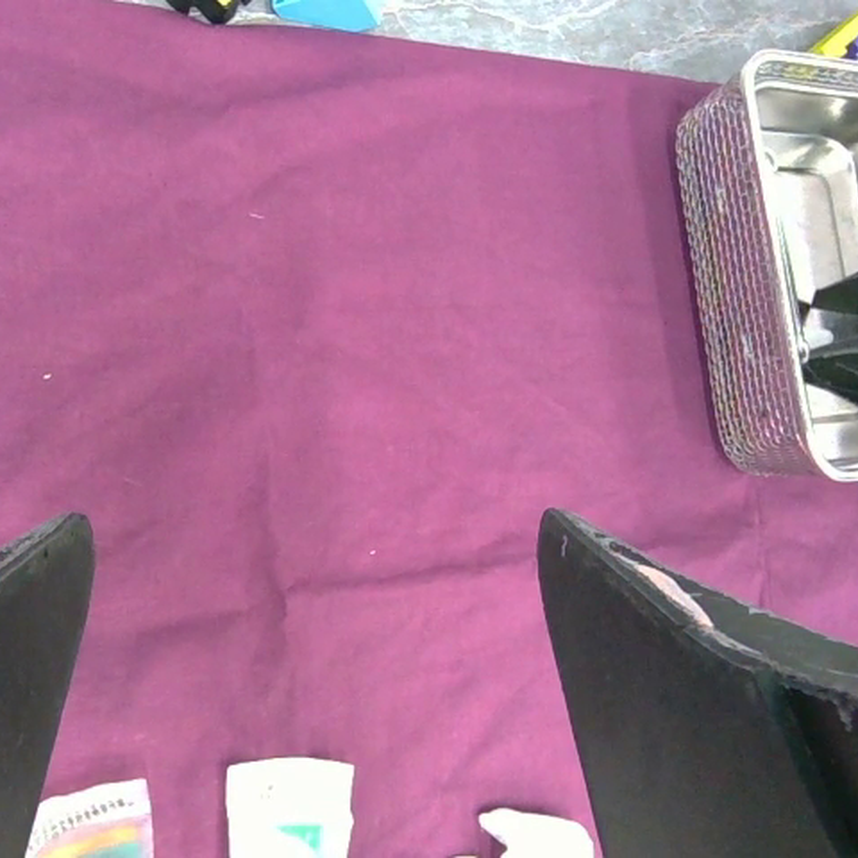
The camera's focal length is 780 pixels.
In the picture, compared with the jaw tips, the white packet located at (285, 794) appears lower.
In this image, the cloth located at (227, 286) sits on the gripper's left.
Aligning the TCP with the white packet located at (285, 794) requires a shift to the left.
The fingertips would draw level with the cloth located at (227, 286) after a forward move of 220 millimetres.
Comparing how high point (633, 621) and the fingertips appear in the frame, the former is lower.
